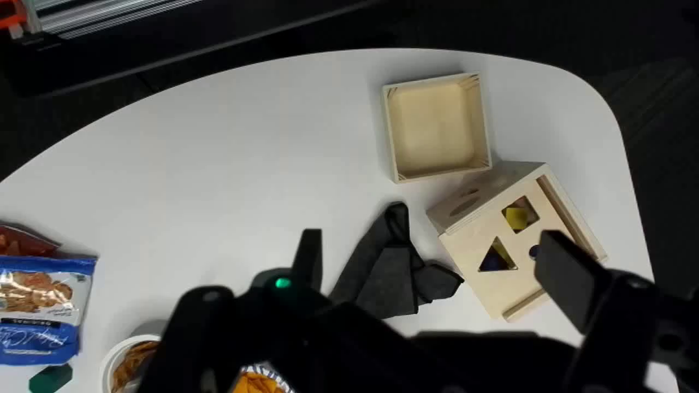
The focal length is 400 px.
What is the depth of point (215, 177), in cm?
60.4
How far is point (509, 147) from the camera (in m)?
0.59
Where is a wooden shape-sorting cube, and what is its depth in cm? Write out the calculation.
Position in the image: (520, 183)
Edge pixels: (460, 270), (569, 199)
Size in pixels = sqrt((569 - 460)^2 + (270 - 199)^2) = 130 px
Actual size: about 15.8 cm
Depth = focal length * actual size / size in pixels = 400 * 15.8 / 130 = 48.6 cm
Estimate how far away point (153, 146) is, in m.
0.60
